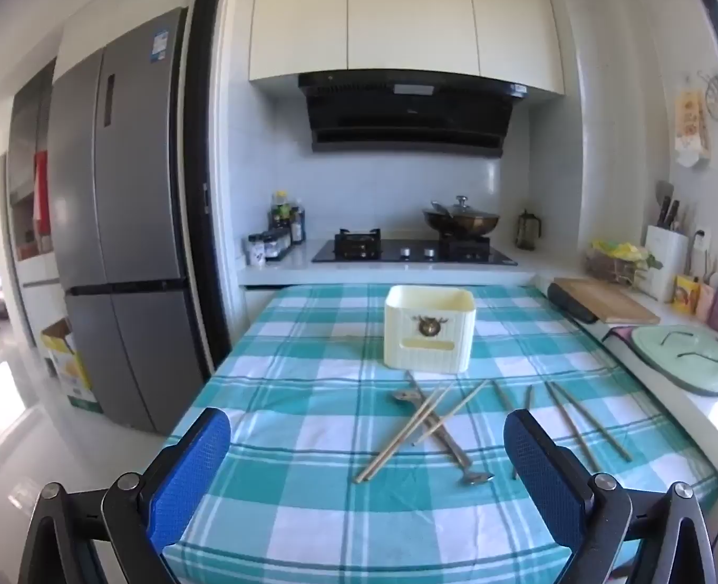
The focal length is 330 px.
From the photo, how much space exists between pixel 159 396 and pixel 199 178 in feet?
3.143

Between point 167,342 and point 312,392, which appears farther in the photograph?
point 167,342

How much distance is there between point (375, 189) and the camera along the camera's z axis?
1514 mm

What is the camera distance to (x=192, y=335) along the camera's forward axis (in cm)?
108.4

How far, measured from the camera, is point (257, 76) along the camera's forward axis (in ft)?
3.343

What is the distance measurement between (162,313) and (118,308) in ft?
0.837

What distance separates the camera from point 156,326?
1.086 meters

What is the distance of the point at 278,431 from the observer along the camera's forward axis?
43.7 centimetres

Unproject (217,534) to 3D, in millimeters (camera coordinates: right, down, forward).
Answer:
(-159, 260, 258)

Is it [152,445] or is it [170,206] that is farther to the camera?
[152,445]

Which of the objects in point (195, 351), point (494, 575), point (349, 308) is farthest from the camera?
point (195, 351)

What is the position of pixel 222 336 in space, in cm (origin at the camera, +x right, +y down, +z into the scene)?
(-48.0, 15.1, 106.8)

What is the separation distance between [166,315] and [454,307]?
101.2 centimetres

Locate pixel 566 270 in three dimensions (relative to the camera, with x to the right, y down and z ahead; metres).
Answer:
(0.777, -0.094, 1.047)

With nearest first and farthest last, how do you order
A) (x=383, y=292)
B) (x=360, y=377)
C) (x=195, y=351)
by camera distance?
(x=360, y=377) < (x=383, y=292) < (x=195, y=351)

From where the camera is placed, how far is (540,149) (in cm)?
126.8

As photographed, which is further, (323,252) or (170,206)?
(323,252)

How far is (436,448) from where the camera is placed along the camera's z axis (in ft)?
1.307

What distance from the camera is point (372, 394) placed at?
523 millimetres

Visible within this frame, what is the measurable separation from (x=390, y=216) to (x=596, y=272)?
969 millimetres

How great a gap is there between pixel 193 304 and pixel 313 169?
0.855m

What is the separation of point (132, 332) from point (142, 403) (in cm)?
38.9

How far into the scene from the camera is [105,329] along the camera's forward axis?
112.1 centimetres
